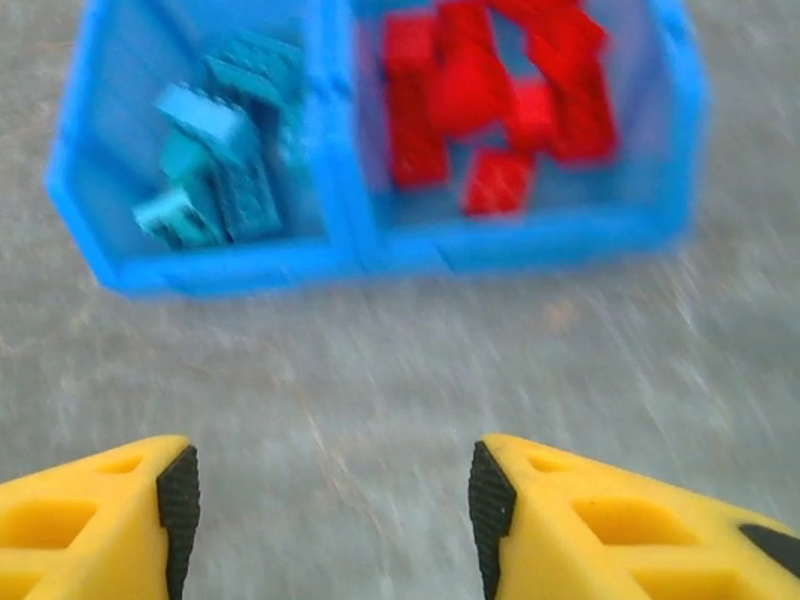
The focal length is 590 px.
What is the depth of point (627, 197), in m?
0.307
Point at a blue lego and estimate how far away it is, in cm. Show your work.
Location: (221, 126)
Opposite edges: (168, 88), (255, 154)
Size in pixels = sqrt((255 - 168)^2 + (154 - 88)^2) = 109 px
Real size: about 7.0 cm
Depth = focal length * real size / size in pixels = 590 * 7.0 / 109 = 37.9 cm
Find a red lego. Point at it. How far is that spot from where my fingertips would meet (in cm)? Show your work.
Where the fingertips would meet: pixel (333, 460), depth: about 9.3 cm
Red lego: pixel (499, 182), depth: about 33.0 cm
Ahead = object depth - fingertip depth = 33.0 - 9.3 = 23.7 cm
Right of the fingertips: about 9.5 cm
Down from the fingertips: about -6.8 cm
Total distance = sqrt(ahead^2 + right^2 + down^2) = sqrt(23.7^2 + 9.5^2 + (-6.8)^2) = 26.4 cm
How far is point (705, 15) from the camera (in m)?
0.358
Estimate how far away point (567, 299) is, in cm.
31.6
